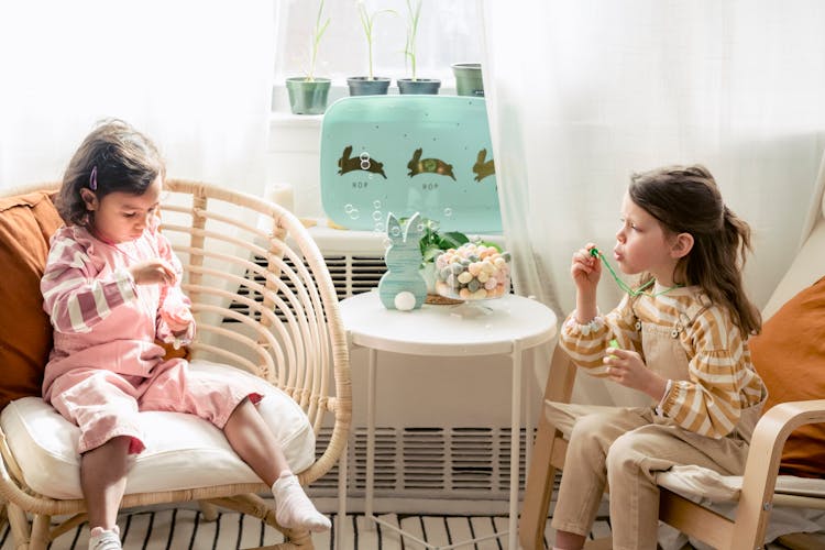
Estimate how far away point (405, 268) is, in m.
2.236
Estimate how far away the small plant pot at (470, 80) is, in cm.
262.9
